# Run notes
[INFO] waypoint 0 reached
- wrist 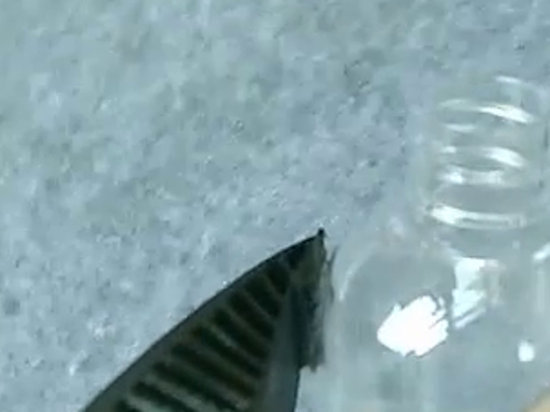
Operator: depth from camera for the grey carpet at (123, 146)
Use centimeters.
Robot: 23.6
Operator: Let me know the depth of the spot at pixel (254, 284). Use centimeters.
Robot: 11.7
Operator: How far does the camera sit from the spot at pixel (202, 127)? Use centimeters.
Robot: 22.9
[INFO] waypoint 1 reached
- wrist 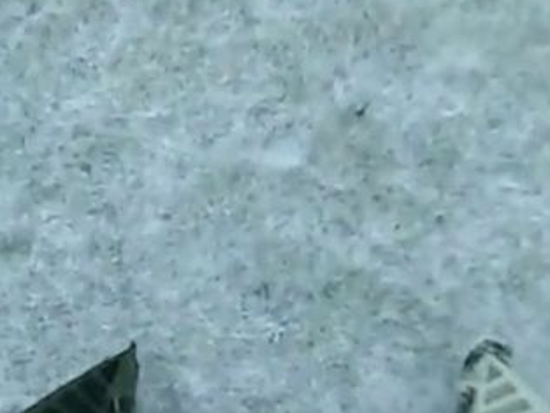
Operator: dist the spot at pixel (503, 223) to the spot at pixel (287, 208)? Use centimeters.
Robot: 3.2
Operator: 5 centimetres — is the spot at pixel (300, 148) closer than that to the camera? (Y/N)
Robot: N.
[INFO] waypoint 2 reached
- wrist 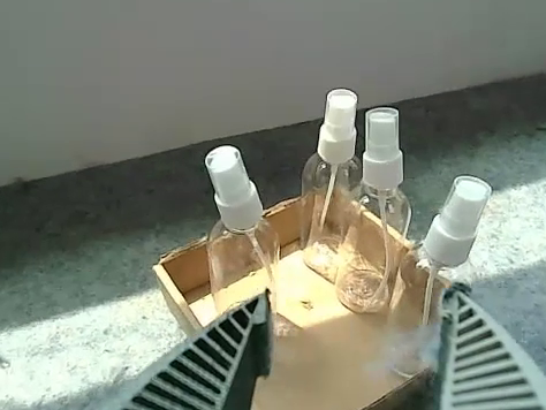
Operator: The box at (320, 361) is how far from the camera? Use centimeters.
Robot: 32.9
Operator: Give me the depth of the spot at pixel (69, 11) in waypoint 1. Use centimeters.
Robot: 11.8
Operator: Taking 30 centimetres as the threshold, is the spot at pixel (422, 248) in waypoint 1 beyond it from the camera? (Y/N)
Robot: N.
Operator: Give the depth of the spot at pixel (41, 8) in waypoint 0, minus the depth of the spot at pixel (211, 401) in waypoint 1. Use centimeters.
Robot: 9.2
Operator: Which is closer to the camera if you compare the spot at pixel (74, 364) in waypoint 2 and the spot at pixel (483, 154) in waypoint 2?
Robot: spot at pixel (74, 364) in waypoint 2
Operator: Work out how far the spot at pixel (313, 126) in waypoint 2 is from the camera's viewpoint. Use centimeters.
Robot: 52.4
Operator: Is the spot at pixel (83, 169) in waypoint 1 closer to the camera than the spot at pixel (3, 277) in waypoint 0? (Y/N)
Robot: Y.
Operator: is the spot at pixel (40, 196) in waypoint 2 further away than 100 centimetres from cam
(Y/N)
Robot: N.
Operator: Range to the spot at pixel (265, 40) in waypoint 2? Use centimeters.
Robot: 46.0
